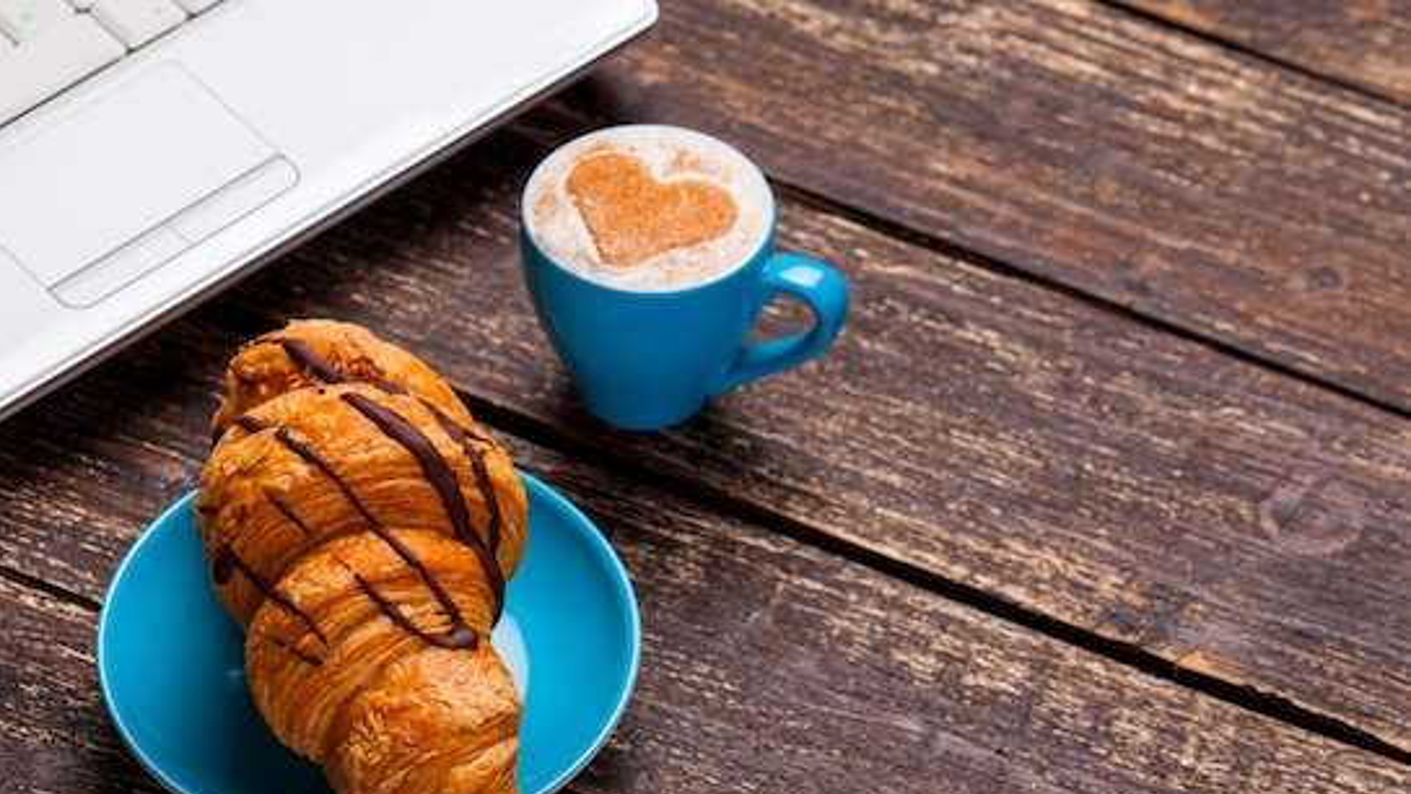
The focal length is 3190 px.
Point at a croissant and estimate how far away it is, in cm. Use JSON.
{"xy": [372, 579], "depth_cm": 82.9}
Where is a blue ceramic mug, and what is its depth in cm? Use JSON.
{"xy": [662, 273], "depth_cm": 92.3}
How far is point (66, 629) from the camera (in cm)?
92.6
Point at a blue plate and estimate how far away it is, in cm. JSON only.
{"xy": [289, 790], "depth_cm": 87.1}
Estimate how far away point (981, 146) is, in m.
1.05
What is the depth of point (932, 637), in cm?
93.3
